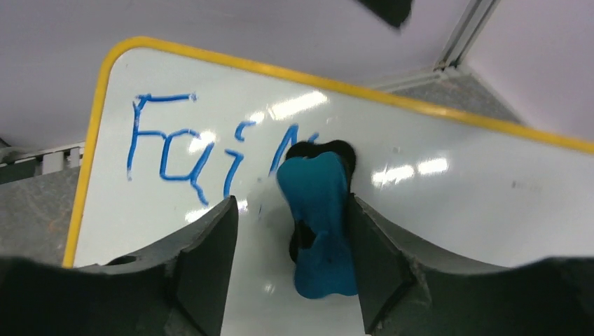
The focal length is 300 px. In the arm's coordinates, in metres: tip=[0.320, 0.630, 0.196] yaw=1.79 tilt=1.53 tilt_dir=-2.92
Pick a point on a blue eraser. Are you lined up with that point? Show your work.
Blue eraser: at (318, 210)
Going straight down, the gripper lands at: (292, 202)
Error right in the picture ≈ 0.012 m
Error up in the picture ≈ -0.005 m
Picture right, in the arm's axes = (cos(yaw), sin(yaw)) = (cos(1.79), sin(1.79)) = (-0.217, 0.976)
Picture up, in the arm's axes = (-sin(yaw), cos(yaw)) = (-0.976, -0.217)
Move = error right × picture right + error up × picture up = 0.012 × (-0.217, 0.976) + (-0.005) × (-0.976, -0.217) = (0.002, 0.013) m
New position = tip + move = (0.320, 0.630) + (0.002, 0.013) = (0.322, 0.643) m
Distance to move = √(0.002² + 0.013²) = 0.013 m
Lined up (within 0.02 m)? 0.013 < 0.02, so yes
